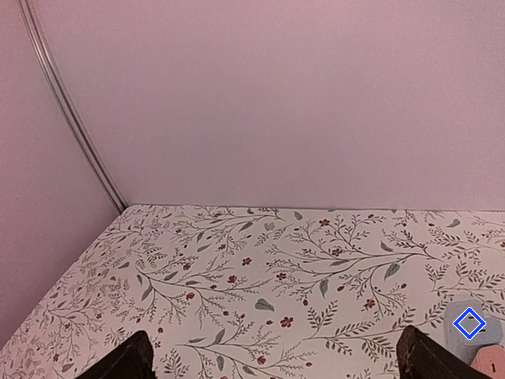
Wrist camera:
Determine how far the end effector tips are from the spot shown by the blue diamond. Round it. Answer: 21 cm
